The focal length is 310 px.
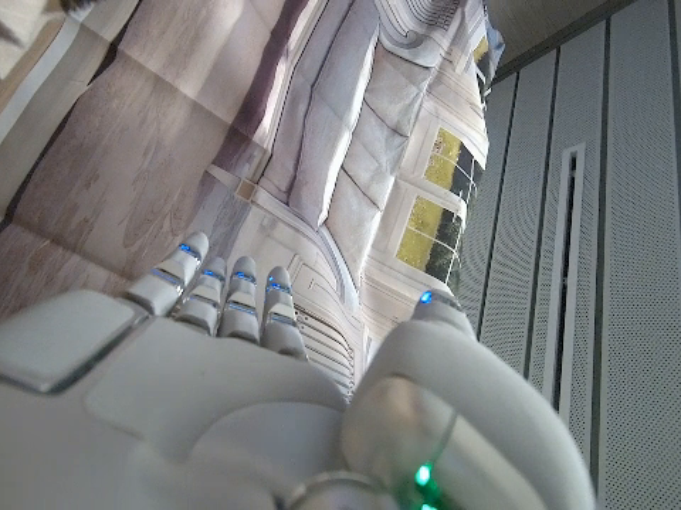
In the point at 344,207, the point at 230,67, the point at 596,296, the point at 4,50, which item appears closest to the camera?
the point at 4,50

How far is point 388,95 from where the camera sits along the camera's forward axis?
77.1 centimetres

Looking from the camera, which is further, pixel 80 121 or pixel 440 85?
pixel 440 85

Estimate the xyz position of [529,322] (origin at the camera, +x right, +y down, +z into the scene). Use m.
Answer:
(0.703, 0.240, 1.336)

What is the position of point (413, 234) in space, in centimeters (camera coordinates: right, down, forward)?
(15.5, -4.2, 73.9)

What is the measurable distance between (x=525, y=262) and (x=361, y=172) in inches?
41.20

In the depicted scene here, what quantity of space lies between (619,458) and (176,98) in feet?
4.614

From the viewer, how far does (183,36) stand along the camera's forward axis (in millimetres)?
405

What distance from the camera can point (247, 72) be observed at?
17.77 inches

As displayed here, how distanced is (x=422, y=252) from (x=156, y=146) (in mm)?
559

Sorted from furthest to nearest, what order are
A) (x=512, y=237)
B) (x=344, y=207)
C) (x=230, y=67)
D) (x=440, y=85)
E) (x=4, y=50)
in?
(x=512, y=237), (x=440, y=85), (x=344, y=207), (x=230, y=67), (x=4, y=50)

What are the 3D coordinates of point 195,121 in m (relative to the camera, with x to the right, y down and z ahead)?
(-0.201, -0.170, 0.408)

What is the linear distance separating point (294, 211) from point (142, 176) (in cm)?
21.3

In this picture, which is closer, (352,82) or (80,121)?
(80,121)

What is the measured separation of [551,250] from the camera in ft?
4.637

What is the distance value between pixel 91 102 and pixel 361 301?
0.541 meters

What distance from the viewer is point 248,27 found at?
476 mm

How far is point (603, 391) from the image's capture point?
112.2 centimetres

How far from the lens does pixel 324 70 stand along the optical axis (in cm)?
63.4

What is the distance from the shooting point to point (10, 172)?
11.93 inches

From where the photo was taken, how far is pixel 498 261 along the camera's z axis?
4.977 ft

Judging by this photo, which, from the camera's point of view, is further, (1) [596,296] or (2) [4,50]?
(1) [596,296]

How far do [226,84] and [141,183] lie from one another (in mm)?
178
